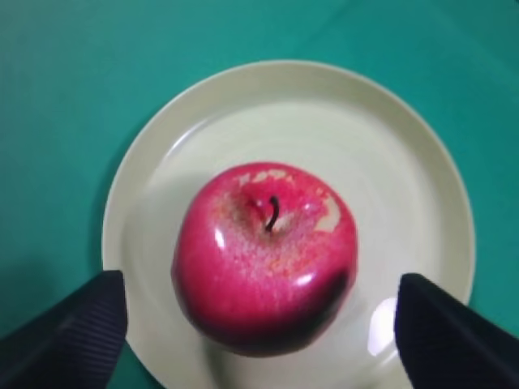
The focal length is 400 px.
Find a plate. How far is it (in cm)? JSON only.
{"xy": [318, 117], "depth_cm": 25.4}
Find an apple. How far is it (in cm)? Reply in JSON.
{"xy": [249, 303], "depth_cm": 15.4}
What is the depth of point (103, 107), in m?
0.254
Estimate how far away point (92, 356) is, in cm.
8.8
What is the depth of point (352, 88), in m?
0.252
